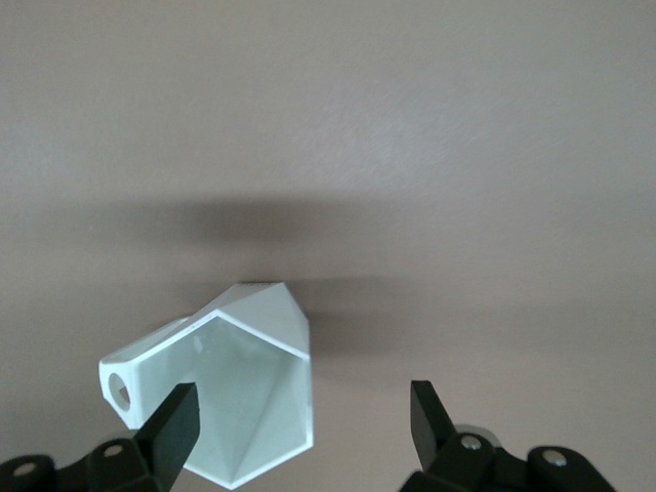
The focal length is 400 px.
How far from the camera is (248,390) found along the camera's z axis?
0.235m

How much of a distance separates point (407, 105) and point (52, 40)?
21.1cm

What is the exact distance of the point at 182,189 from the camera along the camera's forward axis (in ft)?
0.805

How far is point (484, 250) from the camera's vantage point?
0.827ft

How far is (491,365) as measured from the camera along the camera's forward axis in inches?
10.45

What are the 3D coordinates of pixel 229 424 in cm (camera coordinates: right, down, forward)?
(-5.4, 9.4, 20.9)

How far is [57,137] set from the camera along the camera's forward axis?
240 mm

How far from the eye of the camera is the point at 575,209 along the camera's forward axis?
0.808ft

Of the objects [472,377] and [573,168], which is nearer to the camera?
[573,168]

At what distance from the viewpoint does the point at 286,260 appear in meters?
0.253

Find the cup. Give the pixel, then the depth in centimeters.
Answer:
[221,395], 22.8 centimeters

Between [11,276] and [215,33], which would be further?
[11,276]

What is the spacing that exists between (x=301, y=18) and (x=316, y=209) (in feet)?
0.361

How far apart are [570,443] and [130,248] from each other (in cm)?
32.6

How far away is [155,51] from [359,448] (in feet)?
0.941

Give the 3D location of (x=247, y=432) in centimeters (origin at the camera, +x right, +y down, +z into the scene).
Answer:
(-4.3, 9.6, 20.5)

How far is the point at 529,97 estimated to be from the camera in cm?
23.5

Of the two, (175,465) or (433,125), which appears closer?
(175,465)
